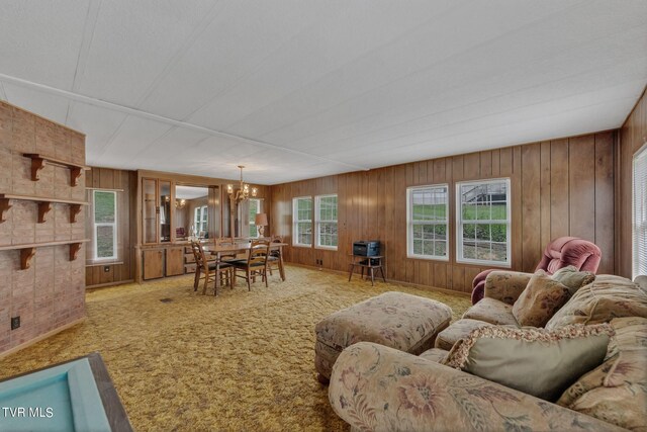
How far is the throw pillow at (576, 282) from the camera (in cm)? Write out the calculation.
Opposite edges: (568, 293), (595, 274)
Real size: about 23.3 cm
Size in pixels = sqrt((595 - 568)^2 + (293 - 274)^2) = 33 px
Focal length: about 280 px
Distance from the camera = focal length * real size / size in pixels = 280 * 23.3 / 33 = 197.7 cm
